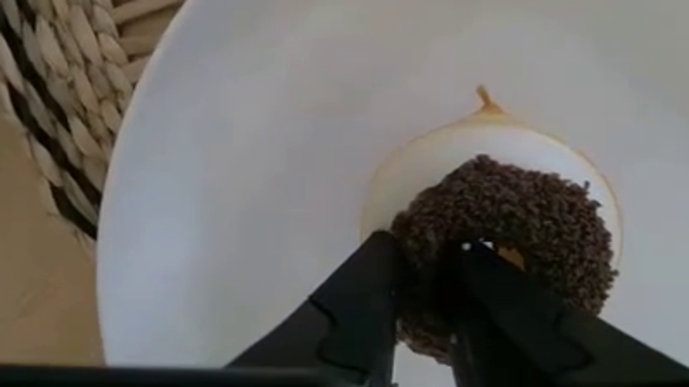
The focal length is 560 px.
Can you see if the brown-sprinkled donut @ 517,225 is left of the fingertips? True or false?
False
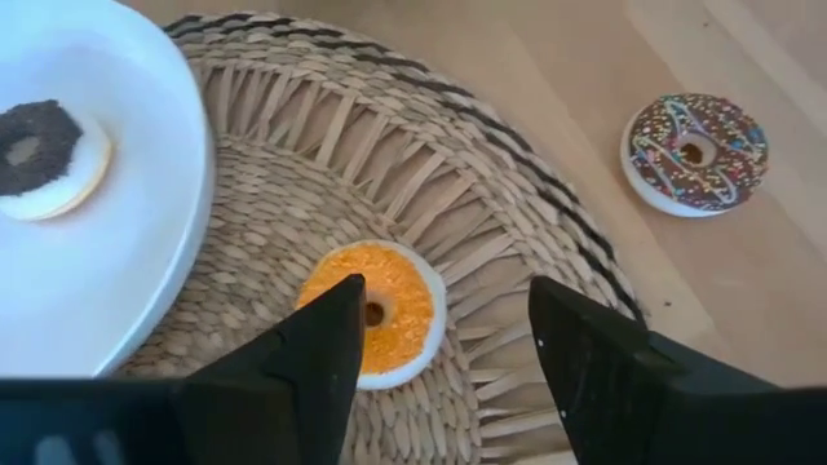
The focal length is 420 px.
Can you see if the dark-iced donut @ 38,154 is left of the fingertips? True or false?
True
